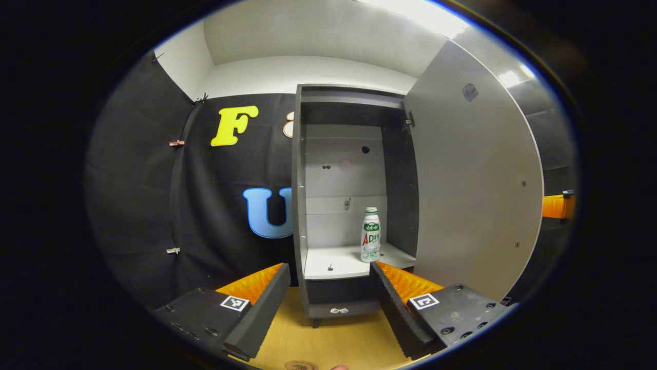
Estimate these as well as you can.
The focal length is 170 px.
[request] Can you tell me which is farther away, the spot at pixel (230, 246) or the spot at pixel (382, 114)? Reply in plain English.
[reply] The spot at pixel (230, 246) is the farther one.
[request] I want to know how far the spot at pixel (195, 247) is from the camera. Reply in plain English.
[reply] 70.9 cm from the camera.
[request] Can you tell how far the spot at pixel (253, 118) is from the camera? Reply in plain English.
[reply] The camera is 87.5 cm from the spot at pixel (253, 118).
